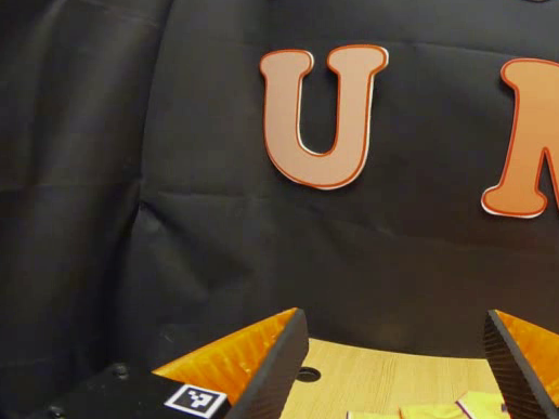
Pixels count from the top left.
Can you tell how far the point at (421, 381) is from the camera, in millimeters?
577 mm.
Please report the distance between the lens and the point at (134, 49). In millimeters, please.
665 mm.
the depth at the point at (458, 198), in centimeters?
55.4 cm.
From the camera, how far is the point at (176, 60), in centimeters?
70.5 cm.
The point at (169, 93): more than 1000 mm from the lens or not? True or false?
False.
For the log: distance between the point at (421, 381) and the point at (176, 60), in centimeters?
92.6 cm.
